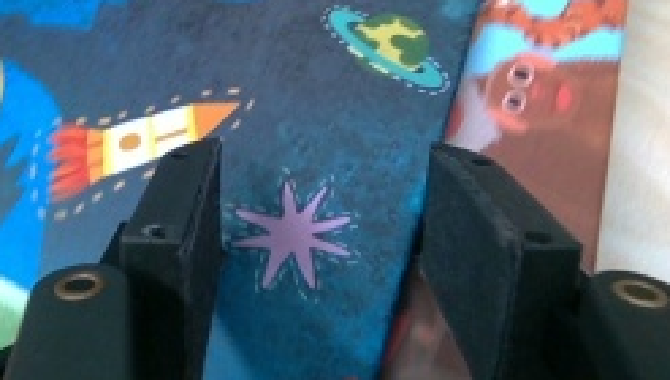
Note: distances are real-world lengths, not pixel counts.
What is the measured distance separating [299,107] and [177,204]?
38mm

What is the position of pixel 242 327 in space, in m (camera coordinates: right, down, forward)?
(-0.014, 0.020, 0.088)

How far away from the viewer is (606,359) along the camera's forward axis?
62 mm

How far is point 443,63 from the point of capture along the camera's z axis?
0.402 ft

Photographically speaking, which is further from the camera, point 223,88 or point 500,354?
point 223,88

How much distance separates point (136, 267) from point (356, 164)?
44 millimetres

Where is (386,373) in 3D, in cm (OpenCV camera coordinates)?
(0.8, 2.8, 9.6)

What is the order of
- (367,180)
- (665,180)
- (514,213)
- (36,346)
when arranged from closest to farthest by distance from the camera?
1. (36,346)
2. (514,213)
3. (367,180)
4. (665,180)

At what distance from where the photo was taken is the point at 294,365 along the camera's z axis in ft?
0.284

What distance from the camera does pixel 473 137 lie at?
0.120 meters

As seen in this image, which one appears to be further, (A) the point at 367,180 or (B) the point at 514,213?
(A) the point at 367,180

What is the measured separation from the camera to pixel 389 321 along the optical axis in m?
0.090

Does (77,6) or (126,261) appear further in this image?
(77,6)

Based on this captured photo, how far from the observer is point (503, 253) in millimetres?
71

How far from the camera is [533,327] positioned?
2.85 inches

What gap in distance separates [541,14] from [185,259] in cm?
10.1

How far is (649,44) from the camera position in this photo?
0.162 meters

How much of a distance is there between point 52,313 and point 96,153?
0.051m

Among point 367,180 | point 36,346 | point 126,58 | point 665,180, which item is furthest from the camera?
point 665,180

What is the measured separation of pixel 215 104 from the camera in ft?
0.354

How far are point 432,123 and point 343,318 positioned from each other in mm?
37

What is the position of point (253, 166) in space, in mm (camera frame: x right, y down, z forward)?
(-14, -4, 99)
